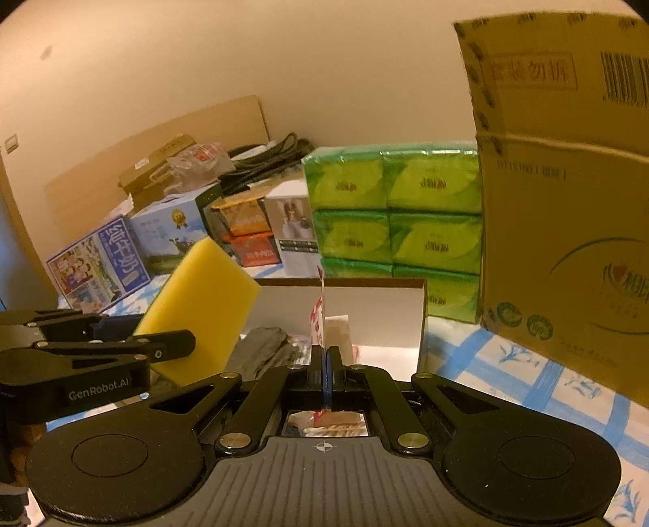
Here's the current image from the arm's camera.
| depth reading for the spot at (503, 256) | 31.9 centimeters |
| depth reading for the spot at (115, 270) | 73.8 centimeters |
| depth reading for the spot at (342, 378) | 9.8 centimeters |
